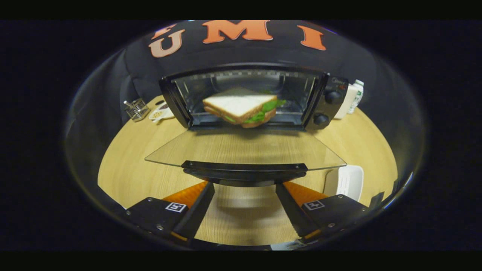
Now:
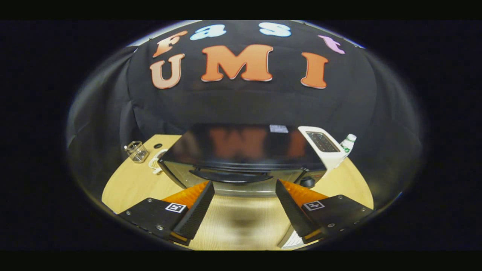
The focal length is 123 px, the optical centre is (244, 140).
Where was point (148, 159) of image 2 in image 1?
[149, 113]
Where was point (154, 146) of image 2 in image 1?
[156, 104]
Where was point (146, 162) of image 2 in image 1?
[147, 117]
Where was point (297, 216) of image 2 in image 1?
on the gripper
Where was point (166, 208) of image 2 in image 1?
on the gripper
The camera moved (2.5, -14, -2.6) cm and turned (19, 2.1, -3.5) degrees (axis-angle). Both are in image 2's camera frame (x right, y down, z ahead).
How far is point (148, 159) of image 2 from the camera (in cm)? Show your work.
Same point in image 1: (149, 113)
Lens distortion: too large to triangulate
Estimated depth: about 53.0 cm
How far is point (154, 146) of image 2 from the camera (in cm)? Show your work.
Same point in image 1: (156, 104)
Lens distortion: too large to triangulate
Estimated depth: about 64.9 cm
